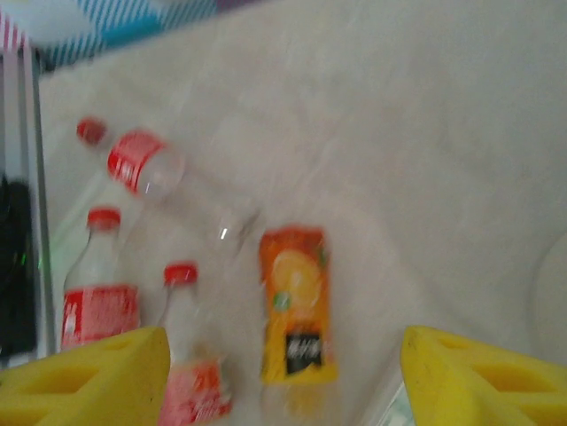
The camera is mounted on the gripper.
the red cap at [183, 272] lateral offset (meters; use signs: + is right): -0.087
the red cap at [183, 272] depth estimate (meters): 0.307
